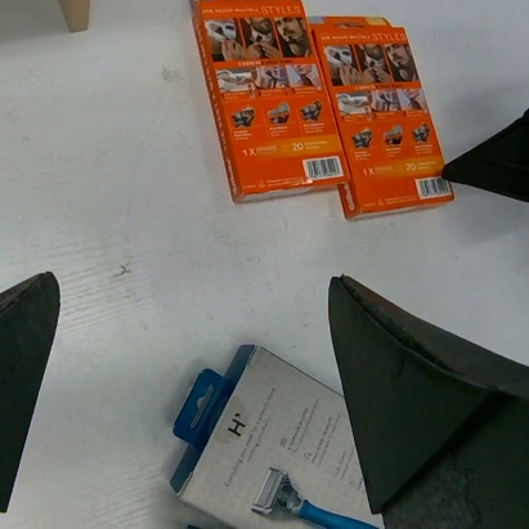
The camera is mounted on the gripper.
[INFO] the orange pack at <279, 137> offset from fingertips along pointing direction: 0.239m
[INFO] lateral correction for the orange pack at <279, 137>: Right
